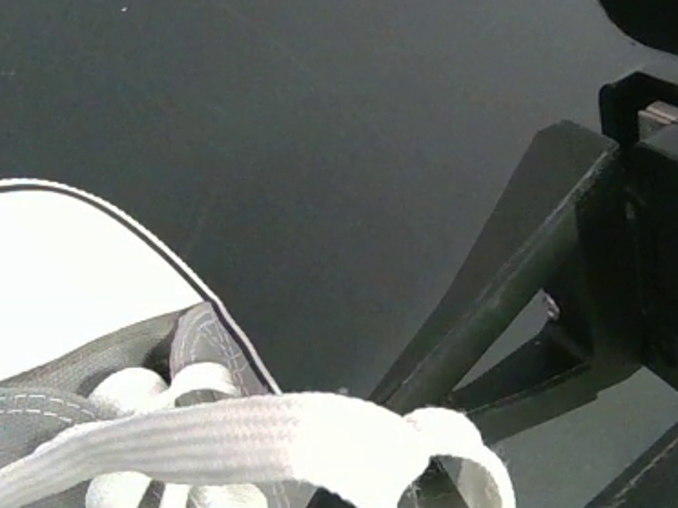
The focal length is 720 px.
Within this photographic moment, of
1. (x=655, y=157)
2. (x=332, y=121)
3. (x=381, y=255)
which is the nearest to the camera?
(x=655, y=157)

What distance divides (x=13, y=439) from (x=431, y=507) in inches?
4.39

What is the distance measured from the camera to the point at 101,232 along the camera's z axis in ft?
0.63

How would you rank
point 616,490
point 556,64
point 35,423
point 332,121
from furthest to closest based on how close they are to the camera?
point 556,64 → point 332,121 → point 35,423 → point 616,490

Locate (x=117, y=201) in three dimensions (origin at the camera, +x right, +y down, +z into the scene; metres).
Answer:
(-0.074, -0.018, 0.243)

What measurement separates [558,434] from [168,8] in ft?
0.77

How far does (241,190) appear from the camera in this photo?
268 millimetres

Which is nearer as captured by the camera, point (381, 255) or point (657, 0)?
point (657, 0)

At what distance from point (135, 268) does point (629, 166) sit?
125mm

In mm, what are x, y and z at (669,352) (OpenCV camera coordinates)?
(78, 23, 163)

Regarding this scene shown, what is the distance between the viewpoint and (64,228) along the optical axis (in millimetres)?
186

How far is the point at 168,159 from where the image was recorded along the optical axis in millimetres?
261

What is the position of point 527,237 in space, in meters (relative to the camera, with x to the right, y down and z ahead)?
(0.037, -0.003, 0.136)

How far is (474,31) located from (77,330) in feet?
1.01

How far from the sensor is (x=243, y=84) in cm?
29.7

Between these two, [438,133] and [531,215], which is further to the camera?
[438,133]

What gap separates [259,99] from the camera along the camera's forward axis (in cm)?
29.7

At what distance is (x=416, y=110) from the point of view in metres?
0.34

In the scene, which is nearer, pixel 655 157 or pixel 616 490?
pixel 616 490

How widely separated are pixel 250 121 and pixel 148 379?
15.0cm

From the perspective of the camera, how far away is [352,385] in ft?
0.81

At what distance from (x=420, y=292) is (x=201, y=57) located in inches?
5.17

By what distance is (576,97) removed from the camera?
0.42 meters
